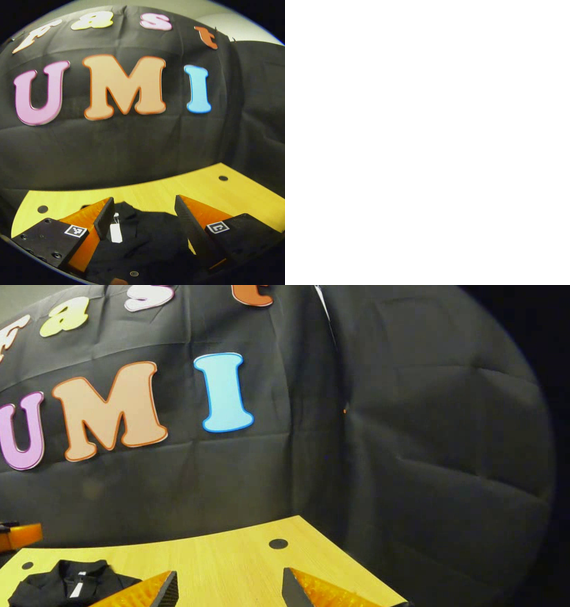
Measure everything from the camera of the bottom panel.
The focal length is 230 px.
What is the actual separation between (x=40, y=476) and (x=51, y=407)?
11.36 inches

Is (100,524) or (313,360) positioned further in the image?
(313,360)

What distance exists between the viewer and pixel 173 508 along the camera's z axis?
67.1 cm

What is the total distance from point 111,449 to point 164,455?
0.603 feet

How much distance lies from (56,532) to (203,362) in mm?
902

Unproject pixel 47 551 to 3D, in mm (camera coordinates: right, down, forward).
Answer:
(-850, 393, 392)

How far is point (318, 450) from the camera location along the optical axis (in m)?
0.886

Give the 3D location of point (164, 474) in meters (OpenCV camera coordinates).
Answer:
(-0.384, 0.095, 0.657)

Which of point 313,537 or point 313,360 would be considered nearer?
point 313,537

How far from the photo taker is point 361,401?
866 mm

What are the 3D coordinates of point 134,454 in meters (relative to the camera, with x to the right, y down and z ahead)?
(-0.468, 0.012, 0.609)

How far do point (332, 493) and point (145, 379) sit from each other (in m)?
0.865

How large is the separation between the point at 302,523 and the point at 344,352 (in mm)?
775

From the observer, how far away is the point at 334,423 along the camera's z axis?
0.911 metres

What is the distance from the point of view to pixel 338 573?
17.21 inches

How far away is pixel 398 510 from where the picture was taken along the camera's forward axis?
776mm

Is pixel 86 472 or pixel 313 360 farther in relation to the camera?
pixel 313 360

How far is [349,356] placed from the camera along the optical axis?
0.855 meters

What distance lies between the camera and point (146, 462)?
0.629 meters

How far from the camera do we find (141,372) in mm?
604

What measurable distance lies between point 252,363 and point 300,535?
2.169 feet
